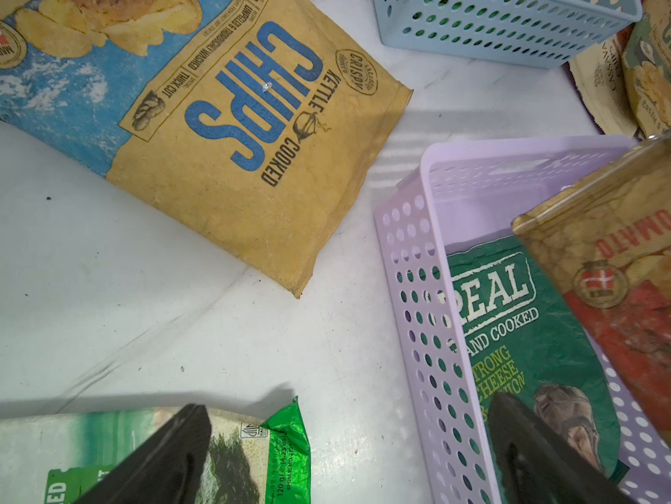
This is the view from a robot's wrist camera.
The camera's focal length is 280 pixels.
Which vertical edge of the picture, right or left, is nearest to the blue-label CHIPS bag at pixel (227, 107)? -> left
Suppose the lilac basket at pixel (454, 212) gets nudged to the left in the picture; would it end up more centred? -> yes
